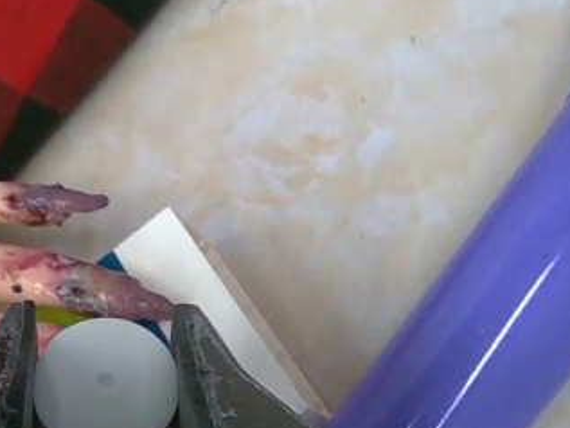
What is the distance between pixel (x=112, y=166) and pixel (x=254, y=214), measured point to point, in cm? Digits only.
5.4

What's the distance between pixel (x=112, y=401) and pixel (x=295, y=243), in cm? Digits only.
11.9

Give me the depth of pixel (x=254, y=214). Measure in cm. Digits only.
23.0

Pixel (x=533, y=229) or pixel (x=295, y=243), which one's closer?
pixel (x=533, y=229)

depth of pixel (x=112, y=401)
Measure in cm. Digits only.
10.9

